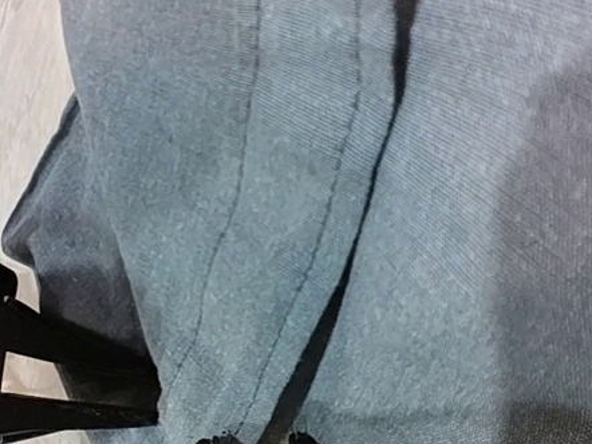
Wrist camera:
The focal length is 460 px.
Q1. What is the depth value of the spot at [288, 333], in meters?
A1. 0.085

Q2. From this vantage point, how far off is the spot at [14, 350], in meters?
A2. 0.109

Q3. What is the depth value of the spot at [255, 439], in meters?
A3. 0.091

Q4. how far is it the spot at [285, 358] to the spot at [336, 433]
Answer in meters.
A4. 0.018

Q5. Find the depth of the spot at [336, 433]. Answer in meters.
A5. 0.081

